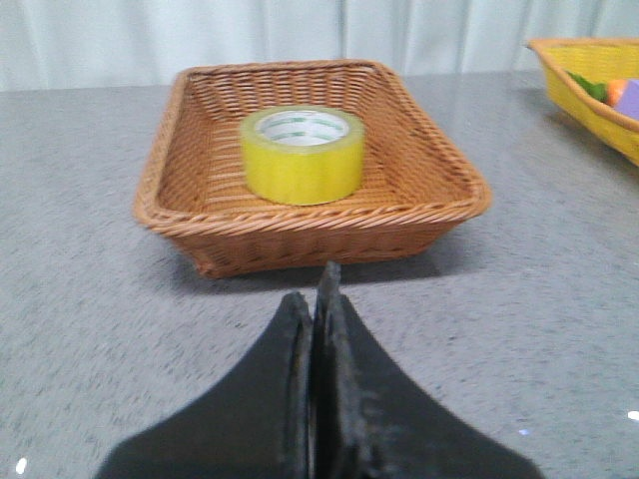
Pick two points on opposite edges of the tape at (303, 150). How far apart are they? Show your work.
True size ≈ 10.3 cm
Opposite edges: (243, 155), (362, 155)
Size in the image = 362 - 243 = 119 px
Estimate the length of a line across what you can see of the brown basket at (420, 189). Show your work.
True size ≈ 24.1 cm
Opposite edges: (140, 179), (453, 146)
Size in the image = sqrt((453 - 140)^2 + (179 - 146)^2) = 315 px
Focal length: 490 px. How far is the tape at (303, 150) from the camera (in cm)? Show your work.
Distance from the camera = focal length * true size / size in the image = 490 * 10.3 / 119 = 42.4 cm
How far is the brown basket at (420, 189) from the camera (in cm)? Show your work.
Distance from the camera = focal length * true size / size in the image = 490 * 24.1 / 315 = 37.5 cm
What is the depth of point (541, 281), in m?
0.359
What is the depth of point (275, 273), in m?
0.364
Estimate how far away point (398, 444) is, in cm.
5.8
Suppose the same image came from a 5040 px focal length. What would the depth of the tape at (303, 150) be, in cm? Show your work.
Distance from the camera = focal length * true size / size in the image = 5040 * 10.3 / 119 = 436.2 cm
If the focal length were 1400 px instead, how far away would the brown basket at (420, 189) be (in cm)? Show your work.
Distance from the camera = focal length * true size / size in the image = 1400 * 24.1 / 315 = 107.1 cm
